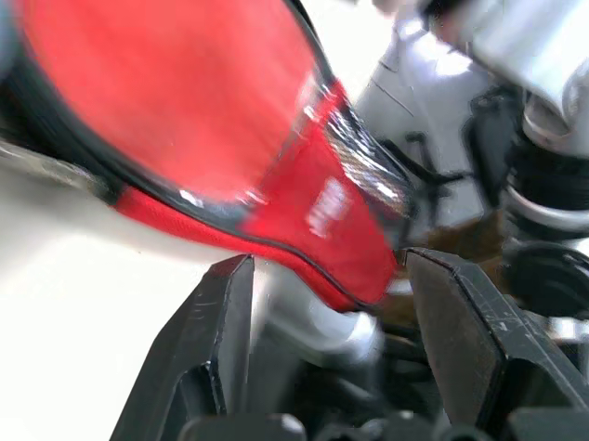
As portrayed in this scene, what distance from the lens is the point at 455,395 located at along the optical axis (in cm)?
7.3

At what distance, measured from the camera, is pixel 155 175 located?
6.31 inches

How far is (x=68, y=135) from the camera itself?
139mm

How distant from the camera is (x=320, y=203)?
22.3cm

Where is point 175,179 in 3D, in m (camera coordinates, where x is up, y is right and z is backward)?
(0.019, -0.054, -0.167)

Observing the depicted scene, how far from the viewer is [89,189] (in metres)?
0.15

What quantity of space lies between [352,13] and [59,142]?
0.27 meters

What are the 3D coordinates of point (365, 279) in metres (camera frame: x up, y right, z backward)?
(-0.040, 0.047, -0.242)

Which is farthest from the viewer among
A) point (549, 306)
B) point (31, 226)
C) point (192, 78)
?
point (549, 306)

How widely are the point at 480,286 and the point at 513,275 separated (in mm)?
211

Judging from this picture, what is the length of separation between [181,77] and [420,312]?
154 millimetres

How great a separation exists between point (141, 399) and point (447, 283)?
0.210ft

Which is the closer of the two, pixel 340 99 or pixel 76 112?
pixel 76 112

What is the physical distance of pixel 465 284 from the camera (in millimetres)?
76

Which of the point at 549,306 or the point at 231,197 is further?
the point at 549,306

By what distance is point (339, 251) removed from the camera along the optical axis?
0.750ft

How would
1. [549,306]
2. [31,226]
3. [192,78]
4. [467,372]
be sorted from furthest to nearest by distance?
1. [549,306]
2. [192,78]
3. [31,226]
4. [467,372]

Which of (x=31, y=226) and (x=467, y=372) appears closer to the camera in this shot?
(x=467, y=372)

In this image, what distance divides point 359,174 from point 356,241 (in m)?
0.05

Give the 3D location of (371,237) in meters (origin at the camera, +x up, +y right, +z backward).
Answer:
(-0.012, 0.052, -0.250)

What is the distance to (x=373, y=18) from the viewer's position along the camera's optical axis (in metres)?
0.34

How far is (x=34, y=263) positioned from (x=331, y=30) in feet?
0.85

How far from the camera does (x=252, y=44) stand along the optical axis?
0.687ft
